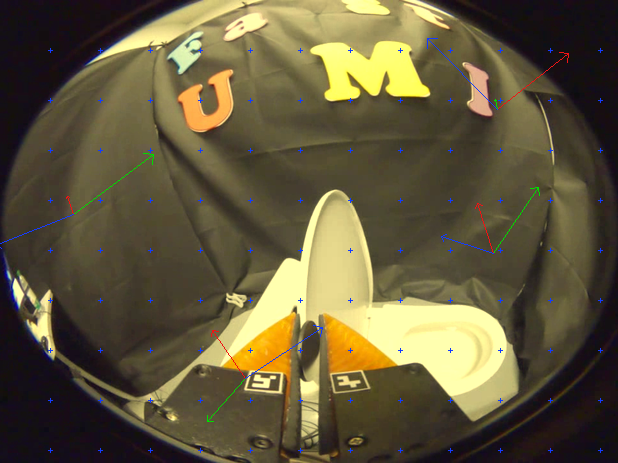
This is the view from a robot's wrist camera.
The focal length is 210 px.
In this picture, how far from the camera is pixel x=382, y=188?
approximately 79.6 cm
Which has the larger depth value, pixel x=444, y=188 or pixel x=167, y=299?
pixel x=167, y=299
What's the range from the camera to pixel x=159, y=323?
approximately 83.7 cm
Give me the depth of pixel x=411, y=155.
approximately 68.2 cm
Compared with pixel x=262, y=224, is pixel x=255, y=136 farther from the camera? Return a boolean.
false
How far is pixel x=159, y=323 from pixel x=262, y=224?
approximately 92.1 cm
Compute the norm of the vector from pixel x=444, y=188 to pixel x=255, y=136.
approximately 84.2 cm
